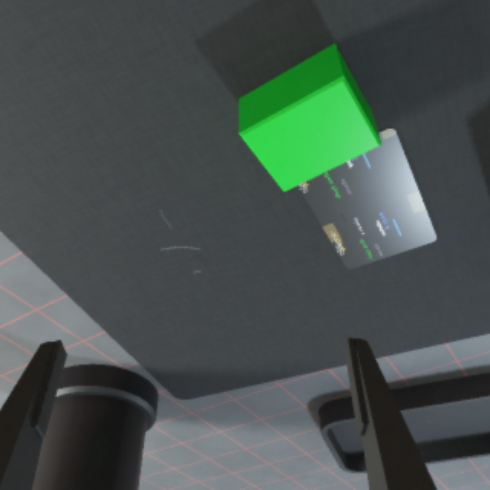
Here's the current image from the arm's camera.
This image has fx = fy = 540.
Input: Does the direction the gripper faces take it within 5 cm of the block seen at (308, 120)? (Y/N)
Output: Y.
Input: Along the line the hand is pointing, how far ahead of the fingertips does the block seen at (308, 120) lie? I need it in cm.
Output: 11.5 cm forward.
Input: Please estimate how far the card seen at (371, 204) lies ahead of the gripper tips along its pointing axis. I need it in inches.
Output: Roughly 5.7 in.
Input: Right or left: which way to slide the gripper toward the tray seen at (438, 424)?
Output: Right for the tray seen at (438, 424).
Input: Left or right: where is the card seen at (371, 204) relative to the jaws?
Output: Confirmed: right.
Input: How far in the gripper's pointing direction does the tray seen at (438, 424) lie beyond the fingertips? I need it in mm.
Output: 149 mm.
